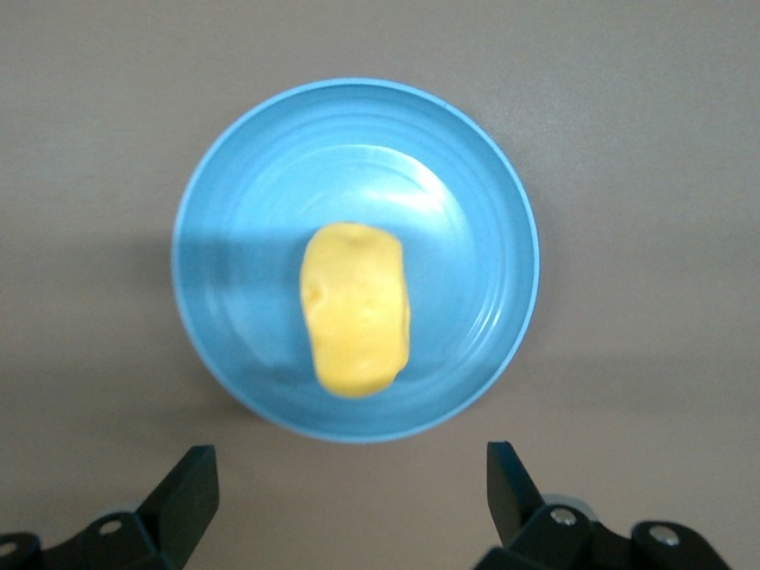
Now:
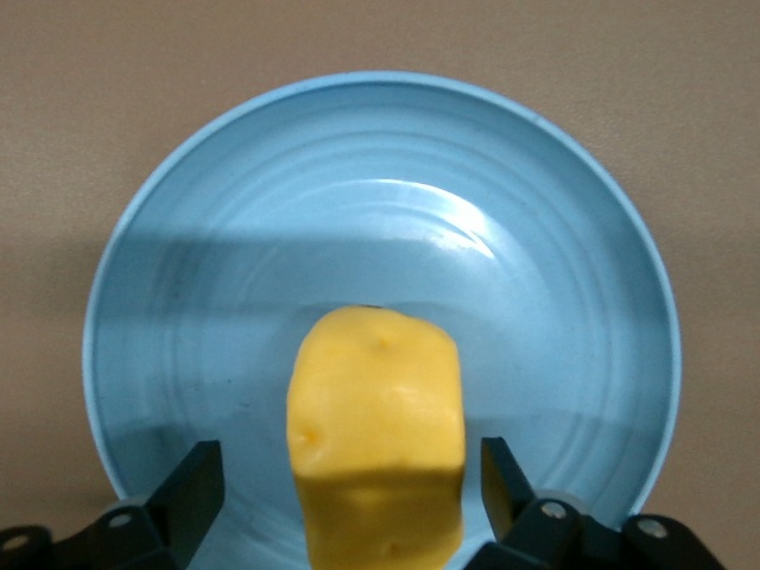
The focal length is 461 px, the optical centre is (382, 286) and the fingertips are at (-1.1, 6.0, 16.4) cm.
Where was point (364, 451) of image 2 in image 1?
[345, 300]
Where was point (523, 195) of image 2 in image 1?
[445, 153]
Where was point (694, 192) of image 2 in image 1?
[557, 150]
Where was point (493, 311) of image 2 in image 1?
[429, 230]
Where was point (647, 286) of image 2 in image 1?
[519, 209]
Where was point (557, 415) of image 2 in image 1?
[471, 297]
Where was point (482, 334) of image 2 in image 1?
[422, 245]
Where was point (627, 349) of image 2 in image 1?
[512, 251]
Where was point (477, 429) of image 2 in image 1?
[420, 309]
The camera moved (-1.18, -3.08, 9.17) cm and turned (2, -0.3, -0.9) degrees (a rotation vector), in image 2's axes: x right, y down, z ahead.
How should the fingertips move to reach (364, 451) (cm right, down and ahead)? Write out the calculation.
Match in image 1: (345, 300)
Lens distortion: small
Without the rotation = (345, 300) rotated by (-2, 0.3, 0.9) degrees = (347, 316)
Shift in y = 316 - 451 = -135 px
Pixels from centre = 316 - 286 = 30 px
Depth = (focal length * move down - pixels from centre * move ahead) / shift = (461 * (-3.08) - 30 * 9.17) / (-135) = (-1419.88 - 275.1) / (-135) = -1694.98 / (-135) = 12.6 cm
Right of the camera = (x - centre x) * depth / focal length = (364 - 382) * 12.6 / 461 = -0.5 cm
Down from the camera = (y - centre y) * depth / focal length = (451 - 286) * 12.6 / 461 = 4.5 cm
Offset = (right, down, depth) - fingertips = (-0.5, 4.5, 12.6) - (-1.1, 6.0, 16.4) = (0.6, -1.5, -3.8) cm
If I closed now, would that point be between the fingertips? no
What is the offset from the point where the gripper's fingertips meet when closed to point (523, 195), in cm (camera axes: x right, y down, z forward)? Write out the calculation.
Match in image 1: (445, 153)
Lens distortion: small
Without the rotation = (445, 153) rotated by (-2, 0.3, 0.9) degrees = (449, 171)
Shift in x = 449 - 523 = -74 px
Pixels from centre = 449 - 382 = 67 px
Depth = (focal length * move right - pixels from centre * move ahead) / shift = (461 * (-1.18) - 67 * 9.17) / (-74) = (-543.98 - 614.39) / (-74) = -1158.37 / (-74) = 15.7 cm
Right of the camera = (x - centre x) * depth / focal length = (523 - 382) * 15.7 / 461 = 4.8 cm
Down from the camera = (y - centre y) * depth / focal length = (195 - 286) * 15.7 / 461 = -3.1 cm
Offset = (right, down, depth) - fingertips = (4.8, -3.1, 15.7) - (-1.1, 6.0, 16.4) = (5.9, -9.1, -0.7) cm
If I closed now, would that point be between the fingertips? no
